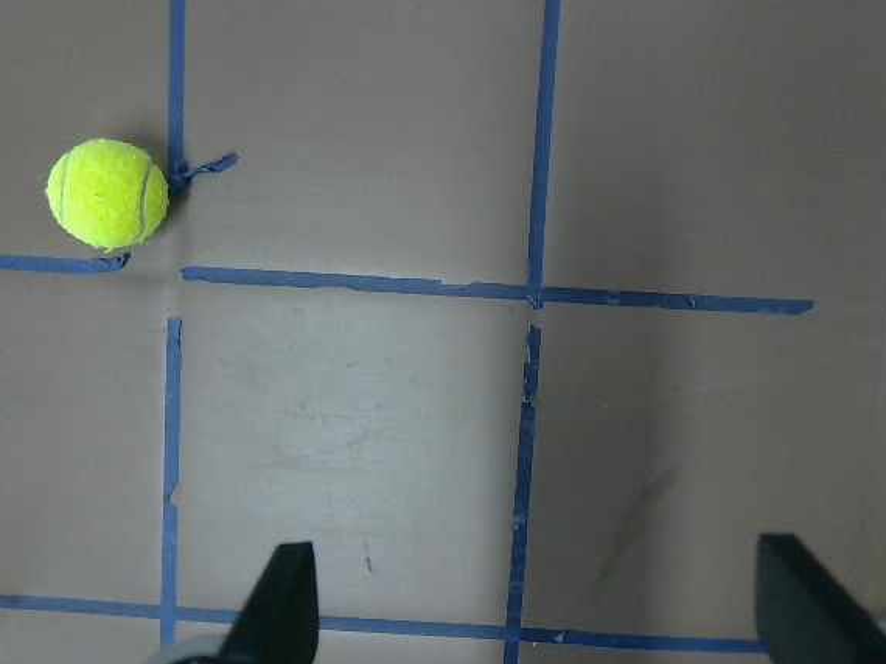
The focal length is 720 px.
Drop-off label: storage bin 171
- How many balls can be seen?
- Just one
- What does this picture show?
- A bright yellow-green tennis ball sits on a brownish-grey surface marked with a grid of blue tape, with dark gripper fingers at the bottom edge.
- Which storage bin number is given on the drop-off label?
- The label gives storage bin 171.
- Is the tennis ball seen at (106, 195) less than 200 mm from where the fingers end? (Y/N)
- N
